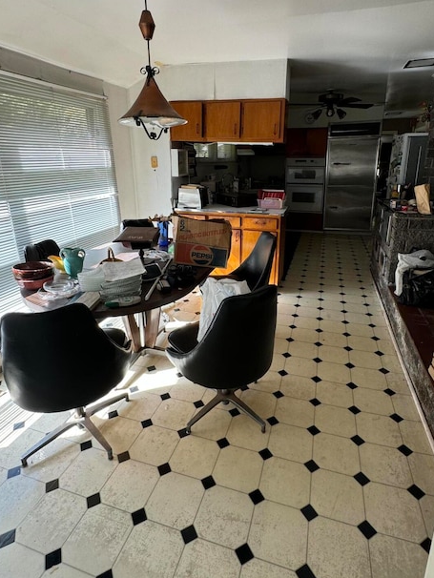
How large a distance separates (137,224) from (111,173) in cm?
121

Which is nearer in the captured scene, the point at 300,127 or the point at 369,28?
the point at 369,28

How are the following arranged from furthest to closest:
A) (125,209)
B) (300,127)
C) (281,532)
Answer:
(300,127), (125,209), (281,532)

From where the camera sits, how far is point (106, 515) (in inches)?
65.9

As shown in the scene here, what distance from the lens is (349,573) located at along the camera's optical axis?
4.74 ft

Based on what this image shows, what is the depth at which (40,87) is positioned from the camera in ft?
8.84

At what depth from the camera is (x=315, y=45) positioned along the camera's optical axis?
8.91ft

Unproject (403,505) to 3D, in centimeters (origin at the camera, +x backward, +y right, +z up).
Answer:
(-166, 91, -103)

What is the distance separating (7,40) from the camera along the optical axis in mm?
2248

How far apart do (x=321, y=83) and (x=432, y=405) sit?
15.5 feet

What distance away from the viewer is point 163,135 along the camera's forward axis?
12.6 ft

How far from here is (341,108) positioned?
17.6ft

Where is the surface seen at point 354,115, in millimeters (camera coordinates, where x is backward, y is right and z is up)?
(-5444, 2622, 3343)

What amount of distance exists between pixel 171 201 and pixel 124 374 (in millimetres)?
2802

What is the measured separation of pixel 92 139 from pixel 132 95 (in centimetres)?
97

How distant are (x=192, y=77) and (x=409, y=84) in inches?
130

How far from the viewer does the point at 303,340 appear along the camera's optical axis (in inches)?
116

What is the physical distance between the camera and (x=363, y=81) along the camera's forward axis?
4.18 metres

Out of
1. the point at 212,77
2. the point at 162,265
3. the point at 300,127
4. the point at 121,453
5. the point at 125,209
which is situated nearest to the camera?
the point at 121,453

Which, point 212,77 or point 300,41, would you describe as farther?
point 212,77

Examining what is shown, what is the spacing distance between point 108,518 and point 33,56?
3497 mm

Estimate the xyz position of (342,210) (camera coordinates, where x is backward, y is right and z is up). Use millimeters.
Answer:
(-6235, 2625, 1699)

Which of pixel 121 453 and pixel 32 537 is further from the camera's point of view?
pixel 121 453
